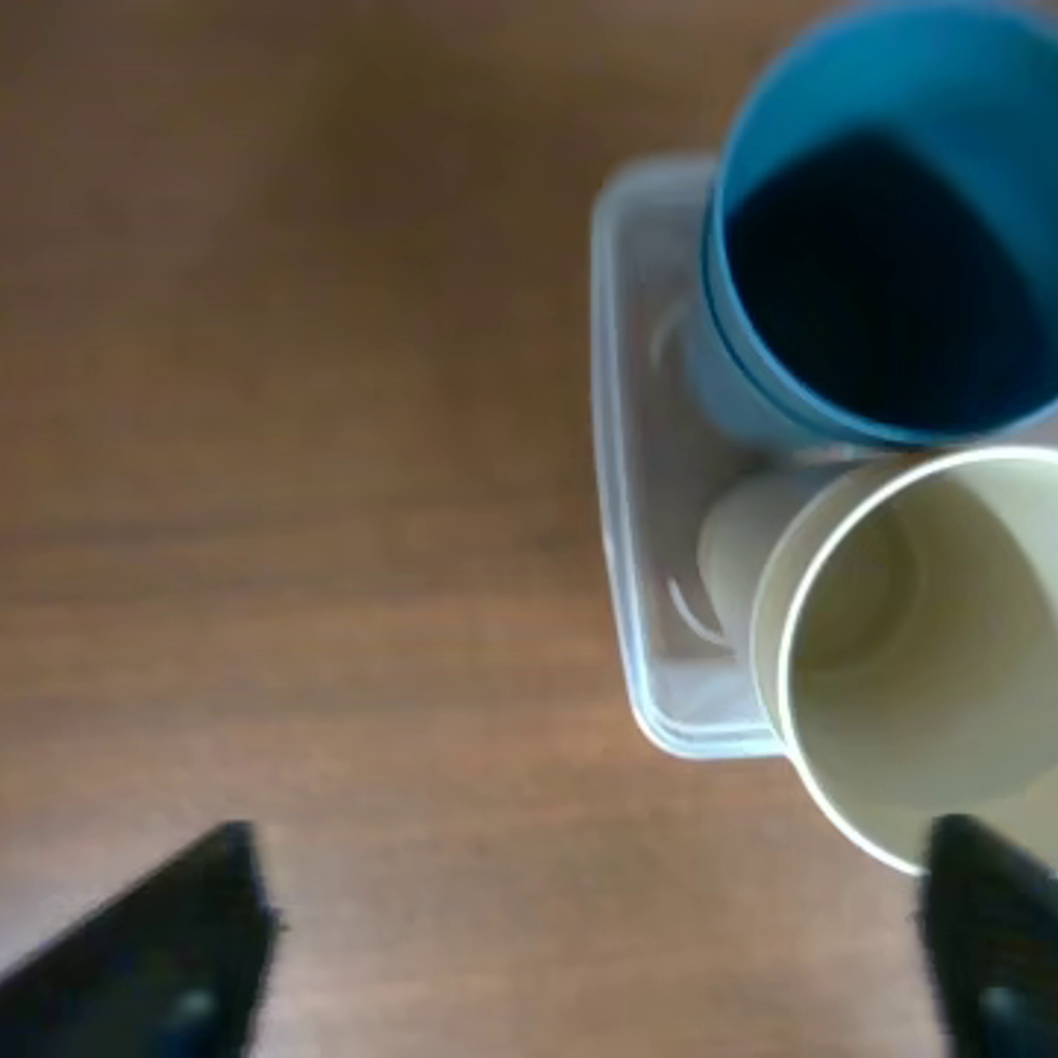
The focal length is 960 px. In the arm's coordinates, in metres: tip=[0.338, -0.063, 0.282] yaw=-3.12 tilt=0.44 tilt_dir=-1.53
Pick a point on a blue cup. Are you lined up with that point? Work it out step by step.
Blue cup: at (933, 224)
Where the gripper would land: (607, 599)
Error right in the image: about 0.086 m
Error up in the image: about 0.113 m
Image right, in the arm's axes = (cos(yaw), sin(yaw)) = (cos(-3.12), sin(-3.12)) = (-1.000, -0.022)
Image up, in the arm's axes = (-sin(yaw), cos(yaw)) = (0.022, -1.000)
Move = error right * image right + error up * image up = 0.086 * (-1.000, -0.022) + 0.113 * (0.022, -1.000) = (-0.084, -0.115) m
Goal = tip + move = (0.338, -0.063) + (-0.084, -0.115) = (0.254, -0.178) m
Length of the move = sqrt((-0.084)^2 + (-0.115)^2) = 0.142 m
Lined up (within 0.02 m)? 0.142 >= 0.02, so no
